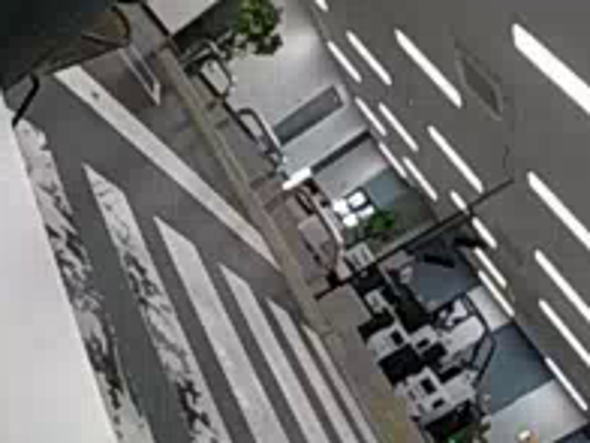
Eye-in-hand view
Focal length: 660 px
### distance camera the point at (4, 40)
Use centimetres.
Approximately 151.1 cm.

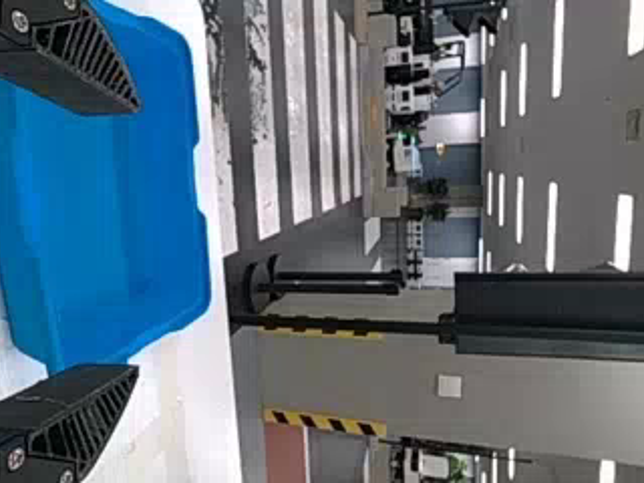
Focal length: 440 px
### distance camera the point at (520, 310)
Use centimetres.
Approximately 167.9 cm.

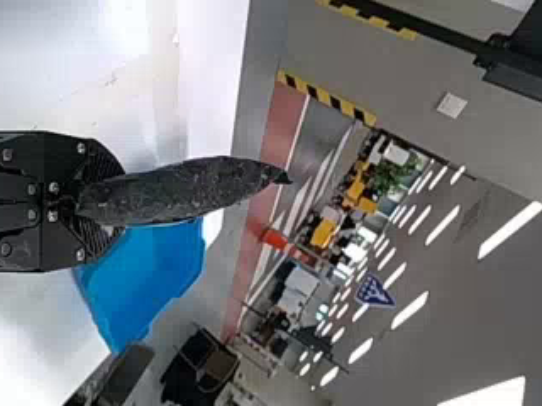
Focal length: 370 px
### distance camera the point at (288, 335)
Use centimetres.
Approximately 801.6 cm.

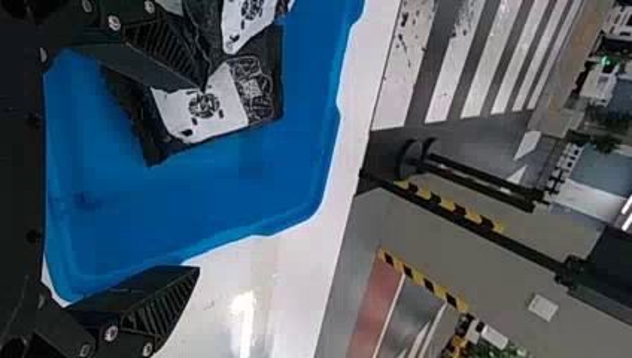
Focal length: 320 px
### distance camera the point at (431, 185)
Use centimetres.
Approximately 256.0 cm.

